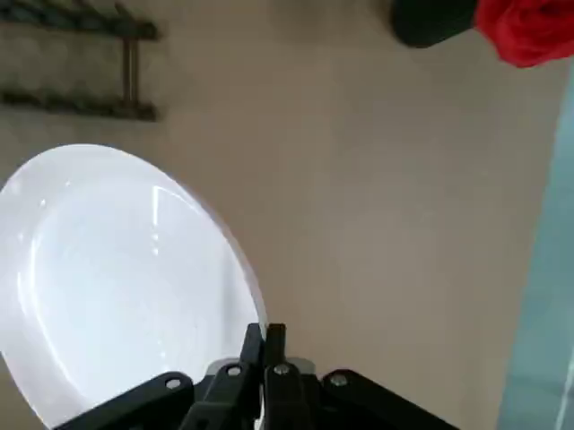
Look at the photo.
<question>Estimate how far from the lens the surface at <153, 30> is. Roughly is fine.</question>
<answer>18 in</answer>
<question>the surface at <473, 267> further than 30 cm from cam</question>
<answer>yep</answer>
